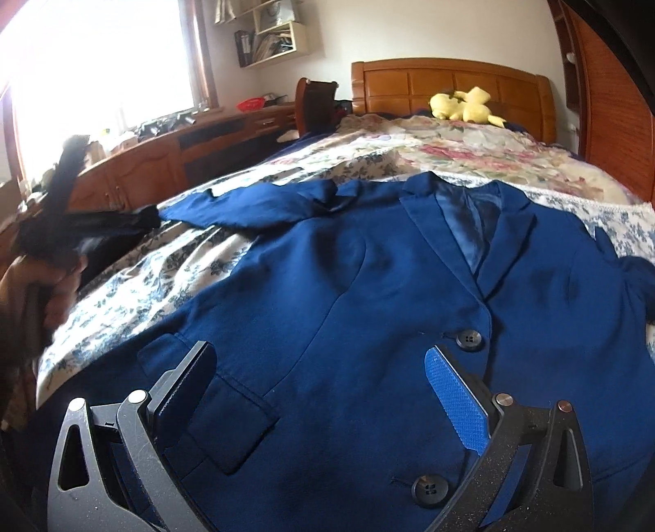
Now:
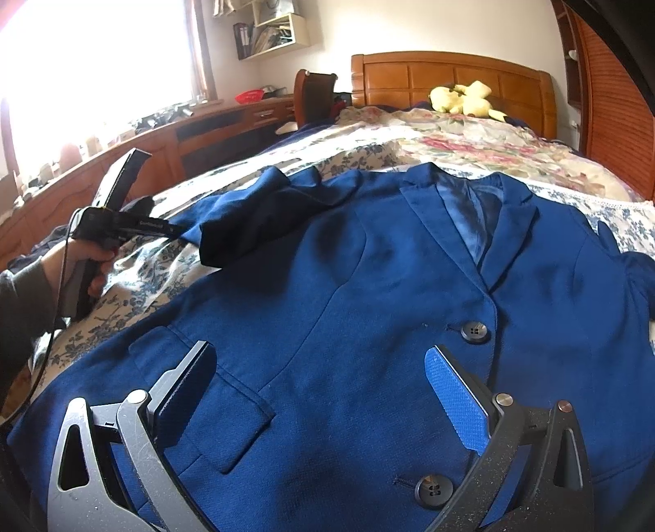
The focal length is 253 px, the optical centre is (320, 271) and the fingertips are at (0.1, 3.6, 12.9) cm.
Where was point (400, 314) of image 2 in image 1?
[398, 322]
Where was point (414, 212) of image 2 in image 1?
[413, 222]
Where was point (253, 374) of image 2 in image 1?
[257, 380]
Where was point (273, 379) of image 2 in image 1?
[277, 384]
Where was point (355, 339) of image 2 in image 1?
[354, 346]
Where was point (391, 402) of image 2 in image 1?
[390, 405]
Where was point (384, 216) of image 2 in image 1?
[383, 226]
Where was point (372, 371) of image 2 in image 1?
[371, 377]
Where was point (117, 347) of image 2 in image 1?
[124, 353]
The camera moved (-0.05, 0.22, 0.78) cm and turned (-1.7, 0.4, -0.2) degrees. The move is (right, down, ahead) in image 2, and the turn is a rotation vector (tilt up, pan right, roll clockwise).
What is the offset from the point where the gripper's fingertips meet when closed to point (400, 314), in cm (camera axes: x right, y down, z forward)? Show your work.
In image 1: (398, 322)
Lens distortion: small
With the camera's turn undone = (398, 322) rotated by (1.7, -0.4, 0.2) degrees = (395, 314)
Disparity in x = 395 - 400 = -5 px, too small to triangulate
Estimated depth ≈ 16.7 cm
Right of the camera ≈ 5.6 cm
Down from the camera ≈ 3.0 cm
From the fingertips = (right, down, depth) - fingertips = (5.6, 3.0, 16.7) - (0.1, 3.6, 12.9) = (5.5, -0.6, 3.8) cm
Between the fingers? no
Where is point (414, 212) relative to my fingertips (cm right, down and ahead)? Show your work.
In image 1: (413, 222)
Lens distortion: small
With the camera's turn undone = (413, 222) rotated by (1.7, -0.4, 0.2) degrees = (412, 215)
Disparity in y = 215 - 212 = 3 px, too small to triangulate
Estimated depth ≈ 30.1 cm
Right of the camera ≈ 12.1 cm
Down from the camera ≈ -7.5 cm
From the fingertips = (right, down, depth) - fingertips = (12.1, -7.5, 30.1) - (0.1, 3.6, 12.9) = (12.0, -11.1, 17.2) cm
Between the fingers? no
